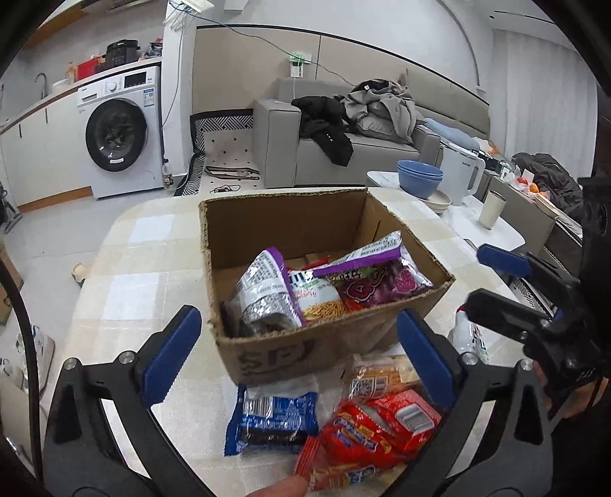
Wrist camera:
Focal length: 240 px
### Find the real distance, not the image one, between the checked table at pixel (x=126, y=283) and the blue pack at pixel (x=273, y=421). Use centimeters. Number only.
32.0

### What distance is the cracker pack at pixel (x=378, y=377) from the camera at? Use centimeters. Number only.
20.5

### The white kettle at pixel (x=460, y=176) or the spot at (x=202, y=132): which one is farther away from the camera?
spot at (x=202, y=132)

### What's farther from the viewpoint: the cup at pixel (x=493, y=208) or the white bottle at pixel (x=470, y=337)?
cup

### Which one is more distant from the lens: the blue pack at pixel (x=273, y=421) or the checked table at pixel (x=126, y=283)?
checked table

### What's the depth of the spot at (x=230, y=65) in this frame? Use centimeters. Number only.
199.1

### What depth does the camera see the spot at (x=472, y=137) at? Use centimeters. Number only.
293.1

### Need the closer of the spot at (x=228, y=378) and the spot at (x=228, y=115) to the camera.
spot at (x=228, y=378)

